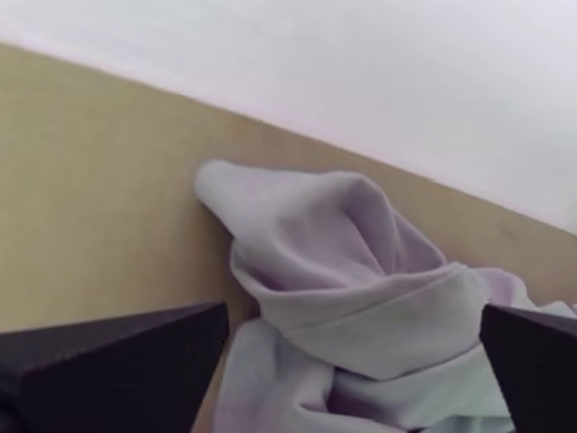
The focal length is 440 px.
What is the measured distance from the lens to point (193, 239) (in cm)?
22.9

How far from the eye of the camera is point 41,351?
53 millimetres

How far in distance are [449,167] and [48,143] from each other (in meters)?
0.370

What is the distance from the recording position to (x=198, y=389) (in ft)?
0.302

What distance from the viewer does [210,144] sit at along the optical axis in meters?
0.270

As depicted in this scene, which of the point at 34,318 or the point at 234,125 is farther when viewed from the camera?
the point at 234,125

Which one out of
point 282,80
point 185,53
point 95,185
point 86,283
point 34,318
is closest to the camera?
point 34,318

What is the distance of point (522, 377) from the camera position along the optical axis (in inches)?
3.07

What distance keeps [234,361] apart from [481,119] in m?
0.317

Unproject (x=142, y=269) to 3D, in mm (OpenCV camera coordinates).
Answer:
(-72, 26, 204)

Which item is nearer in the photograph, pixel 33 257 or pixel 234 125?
pixel 33 257

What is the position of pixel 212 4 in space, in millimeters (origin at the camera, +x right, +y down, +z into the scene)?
(-51, -130, 244)

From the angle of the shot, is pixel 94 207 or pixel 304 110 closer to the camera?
pixel 94 207

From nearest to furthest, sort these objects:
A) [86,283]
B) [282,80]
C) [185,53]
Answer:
[86,283] < [185,53] < [282,80]

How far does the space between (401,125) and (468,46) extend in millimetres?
93

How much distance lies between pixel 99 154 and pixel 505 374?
21.6cm

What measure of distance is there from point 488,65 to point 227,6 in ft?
0.719

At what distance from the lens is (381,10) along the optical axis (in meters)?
0.266

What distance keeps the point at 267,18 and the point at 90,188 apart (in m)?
0.152

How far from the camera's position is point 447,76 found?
32.5 centimetres

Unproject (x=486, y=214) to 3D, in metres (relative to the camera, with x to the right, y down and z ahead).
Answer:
(0.213, -0.001, 0.435)

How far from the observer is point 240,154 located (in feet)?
0.919

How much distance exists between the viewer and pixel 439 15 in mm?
273
